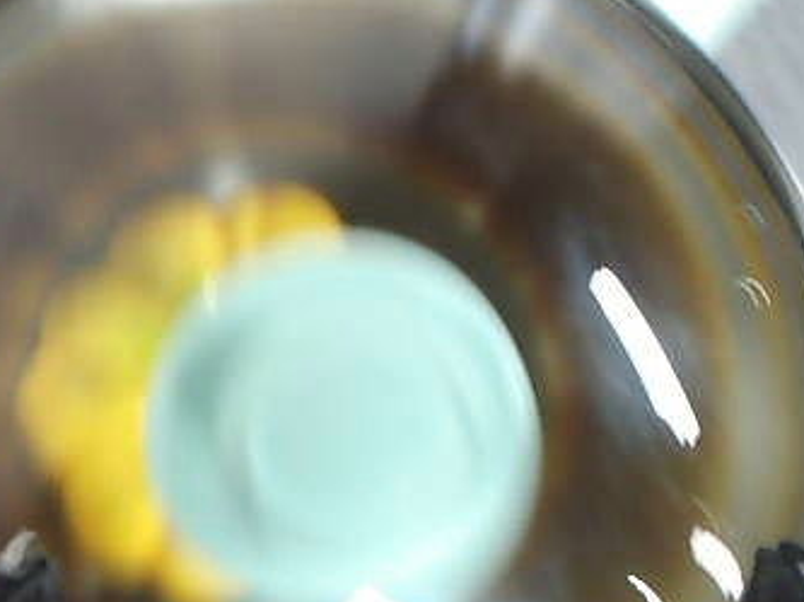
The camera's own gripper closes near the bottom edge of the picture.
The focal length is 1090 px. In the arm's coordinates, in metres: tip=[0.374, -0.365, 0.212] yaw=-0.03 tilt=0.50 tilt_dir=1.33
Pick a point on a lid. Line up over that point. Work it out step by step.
Lid: pixel (68, 281)
Spot straight below the gripper: (410, 575)
Offset right in the picture ≈ -0.047 m
Offset up in the picture ≈ 0.041 m
Picture right, in the arm's axes = (cos(yaw), sin(yaw)) = (cos(-0.03), sin(-0.03)) = (1.000, -0.030)
Picture up, in the arm's axes = (-sin(yaw), cos(yaw)) = (0.030, 1.000)
Move = offset right × picture right + offset up × picture up = -0.047 × (1.000, -0.030) + 0.041 × (0.030, 1.000) = (-0.046, 0.042) m
Goal = tip + move = (0.374, -0.365) + (-0.046, 0.042) = (0.328, -0.323) m
Distance to move = √((-0.046)² + 0.042²) = 0.062 m
Lined up before the move (within 0.02 m)? 0.062 ≥ 0.02, so no
